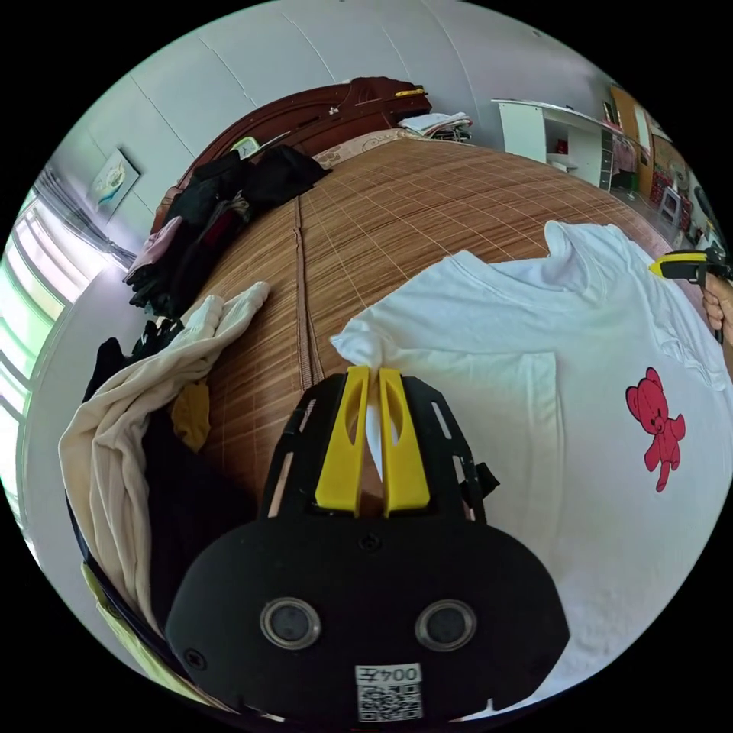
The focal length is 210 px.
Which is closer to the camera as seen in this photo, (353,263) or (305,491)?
(305,491)

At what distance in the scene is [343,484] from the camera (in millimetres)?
65

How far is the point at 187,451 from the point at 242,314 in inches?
10.54

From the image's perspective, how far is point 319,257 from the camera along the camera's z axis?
436mm

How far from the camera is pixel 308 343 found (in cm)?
31.6

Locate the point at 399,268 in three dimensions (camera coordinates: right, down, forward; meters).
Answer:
(0.049, -0.170, 0.325)

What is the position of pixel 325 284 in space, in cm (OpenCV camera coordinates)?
(-8.1, -16.3, 37.3)

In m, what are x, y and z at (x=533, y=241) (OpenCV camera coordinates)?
(0.278, -0.223, 0.261)

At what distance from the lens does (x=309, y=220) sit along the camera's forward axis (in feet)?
1.972

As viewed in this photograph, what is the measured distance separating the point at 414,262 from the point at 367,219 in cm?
25.1

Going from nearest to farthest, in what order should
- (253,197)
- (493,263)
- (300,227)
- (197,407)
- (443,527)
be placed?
(443,527), (493,263), (197,407), (300,227), (253,197)

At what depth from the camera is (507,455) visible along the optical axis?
6.67 inches

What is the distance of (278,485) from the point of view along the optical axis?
0.064 meters

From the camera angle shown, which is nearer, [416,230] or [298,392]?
[298,392]

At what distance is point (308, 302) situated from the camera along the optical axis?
366 millimetres

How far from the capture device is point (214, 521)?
18.4 cm

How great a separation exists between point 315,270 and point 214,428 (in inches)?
14.39

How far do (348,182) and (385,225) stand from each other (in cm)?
61.0

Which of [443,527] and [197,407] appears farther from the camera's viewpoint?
[197,407]

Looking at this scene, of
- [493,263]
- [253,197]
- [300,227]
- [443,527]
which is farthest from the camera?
[253,197]

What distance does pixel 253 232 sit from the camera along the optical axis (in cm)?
82.6

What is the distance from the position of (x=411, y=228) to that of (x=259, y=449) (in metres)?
0.474
